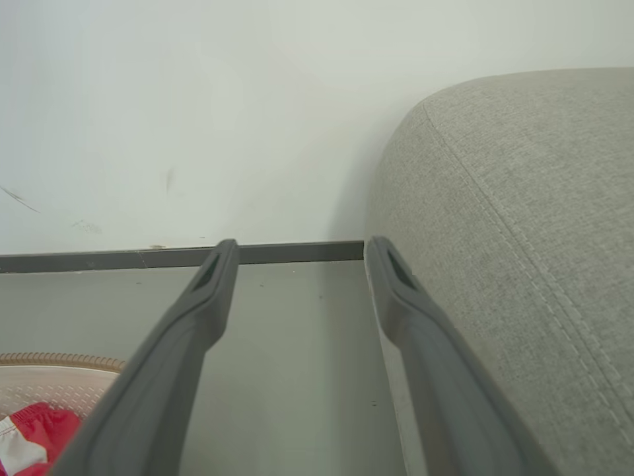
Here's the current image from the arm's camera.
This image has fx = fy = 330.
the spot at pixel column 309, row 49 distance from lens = 34 cm
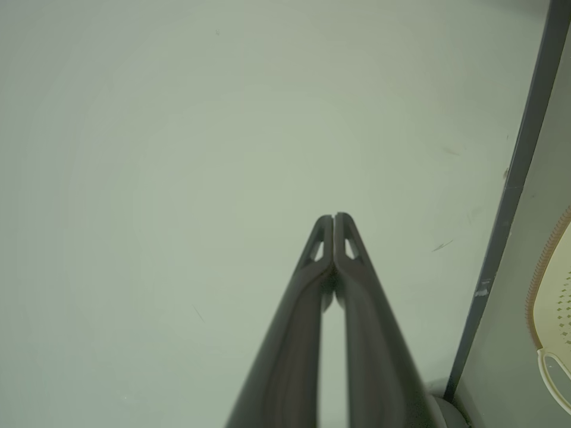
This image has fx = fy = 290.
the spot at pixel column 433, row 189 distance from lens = 59 cm
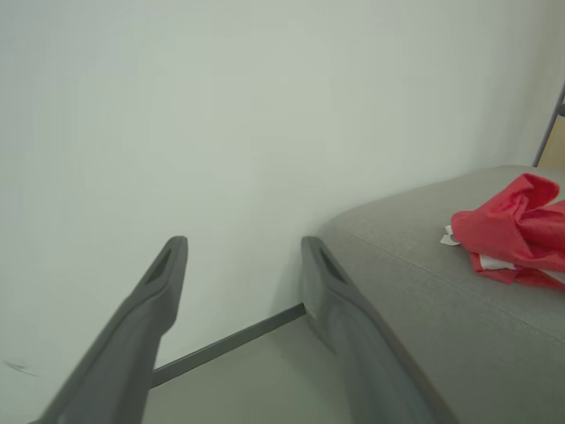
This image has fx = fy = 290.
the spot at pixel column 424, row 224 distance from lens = 53 cm
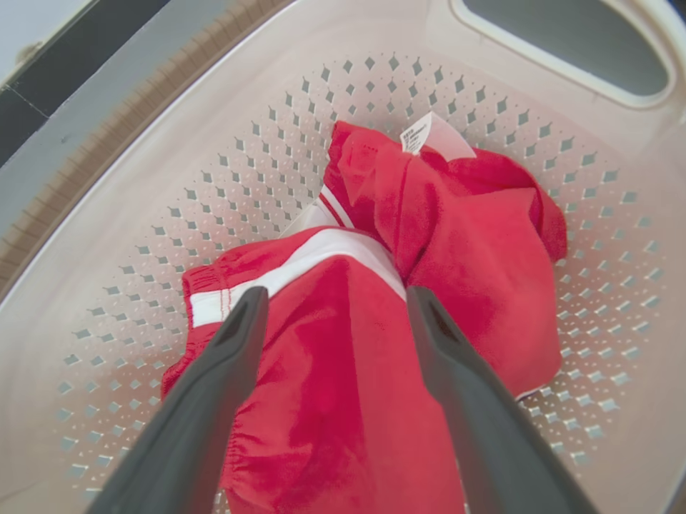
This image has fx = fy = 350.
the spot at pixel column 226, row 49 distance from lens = 14 cm
